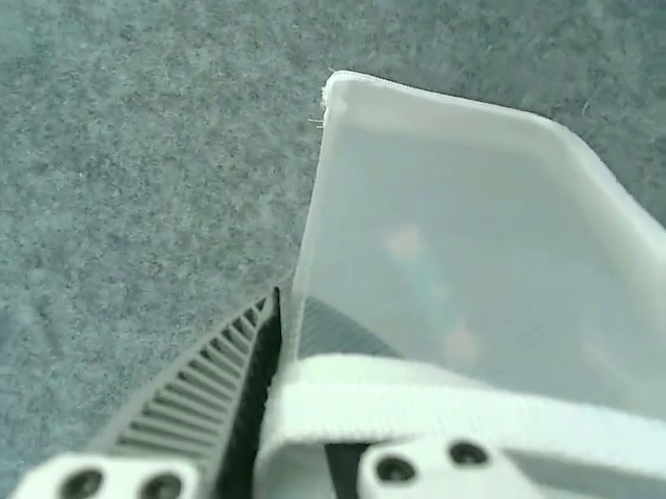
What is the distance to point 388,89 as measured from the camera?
9.62 inches

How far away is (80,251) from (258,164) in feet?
0.32

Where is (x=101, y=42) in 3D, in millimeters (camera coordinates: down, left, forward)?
(-103, 112, 229)

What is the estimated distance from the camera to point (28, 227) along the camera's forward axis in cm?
22.9

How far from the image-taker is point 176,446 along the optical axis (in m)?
0.08

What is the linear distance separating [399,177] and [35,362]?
20.4 cm

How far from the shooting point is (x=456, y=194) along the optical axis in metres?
0.25

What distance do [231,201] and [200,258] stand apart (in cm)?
3.3

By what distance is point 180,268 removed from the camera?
23.9cm

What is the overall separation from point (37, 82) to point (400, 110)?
178 millimetres

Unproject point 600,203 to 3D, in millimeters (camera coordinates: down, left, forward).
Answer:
(-27, -147, 258)

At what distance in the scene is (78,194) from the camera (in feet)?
0.76

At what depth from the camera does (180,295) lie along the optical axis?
0.24 metres

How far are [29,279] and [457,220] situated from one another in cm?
21.6

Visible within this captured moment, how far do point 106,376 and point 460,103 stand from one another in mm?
230

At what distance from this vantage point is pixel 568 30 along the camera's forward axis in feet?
0.83

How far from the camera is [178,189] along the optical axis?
0.24m

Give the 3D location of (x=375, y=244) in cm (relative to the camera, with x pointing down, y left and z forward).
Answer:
(-0.4, -2.2, 23.9)
